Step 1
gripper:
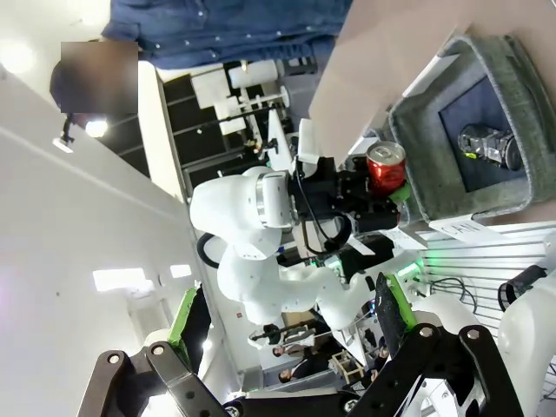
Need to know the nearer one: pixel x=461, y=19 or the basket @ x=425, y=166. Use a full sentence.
For pixel x=461, y=19 versus the basket @ x=425, y=166, closer to the camera is pixel x=461, y=19.
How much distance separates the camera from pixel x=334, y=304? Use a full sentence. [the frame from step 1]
Seen from the camera, pixel x=334, y=304 lies at a depth of 96.3 cm.
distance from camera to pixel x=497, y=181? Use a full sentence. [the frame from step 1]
Along the camera's viewing axis, pixel x=497, y=181 is 42.5 cm out.
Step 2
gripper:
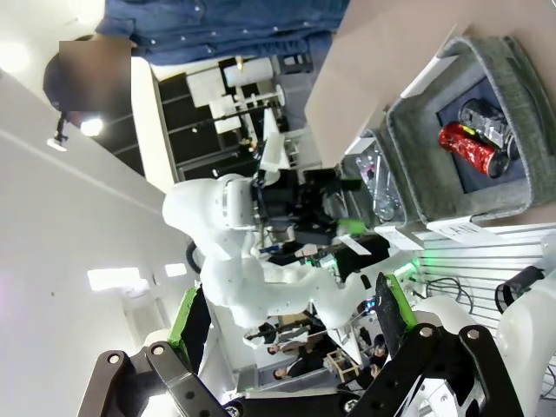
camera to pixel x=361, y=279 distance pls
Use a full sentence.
Pixel x=361, y=279 appears at a camera distance of 99.7 cm.
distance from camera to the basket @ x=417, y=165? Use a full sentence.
The depth of the basket @ x=417, y=165 is 53.9 cm.
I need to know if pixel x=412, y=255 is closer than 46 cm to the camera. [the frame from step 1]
Nope.
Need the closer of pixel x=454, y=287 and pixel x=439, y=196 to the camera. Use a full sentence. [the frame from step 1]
Comparing pixel x=454, y=287 with pixel x=439, y=196, the nearer to the camera is pixel x=439, y=196.
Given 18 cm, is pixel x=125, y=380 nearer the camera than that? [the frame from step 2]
Yep.
